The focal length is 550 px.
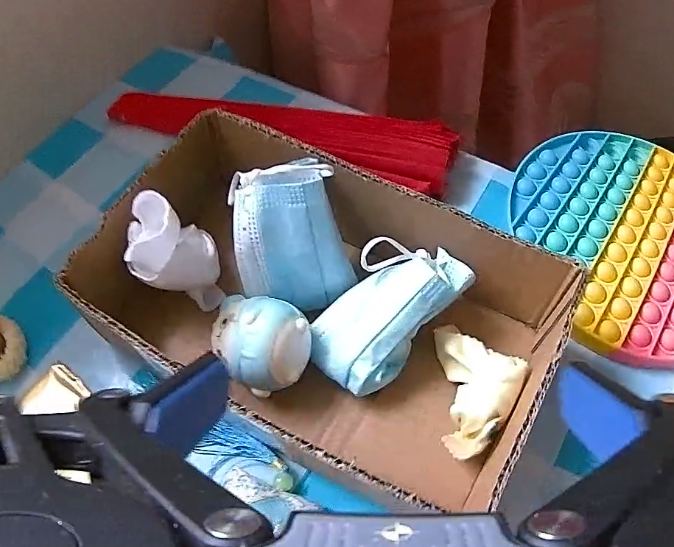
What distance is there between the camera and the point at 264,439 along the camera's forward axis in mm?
247

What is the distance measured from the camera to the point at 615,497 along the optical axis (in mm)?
62

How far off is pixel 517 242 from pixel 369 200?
79 mm

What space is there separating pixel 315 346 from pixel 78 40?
12.90 inches

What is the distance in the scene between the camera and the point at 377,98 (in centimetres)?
50.7

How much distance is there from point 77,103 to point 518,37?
49.8cm

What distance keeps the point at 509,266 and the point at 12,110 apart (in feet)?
1.257

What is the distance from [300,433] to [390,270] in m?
0.095

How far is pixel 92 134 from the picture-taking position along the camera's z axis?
411 millimetres

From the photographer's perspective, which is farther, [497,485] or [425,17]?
[425,17]

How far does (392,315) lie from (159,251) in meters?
0.116

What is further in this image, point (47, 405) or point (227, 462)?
point (227, 462)

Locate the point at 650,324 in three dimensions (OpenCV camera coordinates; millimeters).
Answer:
(190, 34, 296)

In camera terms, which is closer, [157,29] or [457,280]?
[457,280]

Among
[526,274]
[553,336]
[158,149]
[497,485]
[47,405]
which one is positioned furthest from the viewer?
[158,149]

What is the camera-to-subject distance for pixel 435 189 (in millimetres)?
350

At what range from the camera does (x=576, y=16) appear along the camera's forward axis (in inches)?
30.20

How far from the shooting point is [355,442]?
268 mm

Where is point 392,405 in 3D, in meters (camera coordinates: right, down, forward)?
(0.028, 0.068, 0.277)

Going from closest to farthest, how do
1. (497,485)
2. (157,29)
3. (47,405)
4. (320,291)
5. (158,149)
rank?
(497,485), (47,405), (320,291), (158,149), (157,29)

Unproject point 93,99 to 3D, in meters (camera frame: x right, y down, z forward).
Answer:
(-0.220, -0.149, 0.438)

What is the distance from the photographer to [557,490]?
0.254 m

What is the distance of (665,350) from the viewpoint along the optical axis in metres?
0.286
